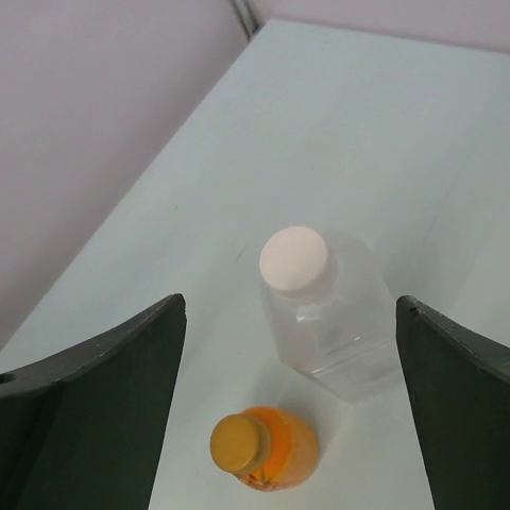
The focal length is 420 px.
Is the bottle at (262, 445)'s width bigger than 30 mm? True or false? true
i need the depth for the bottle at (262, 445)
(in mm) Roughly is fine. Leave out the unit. 297
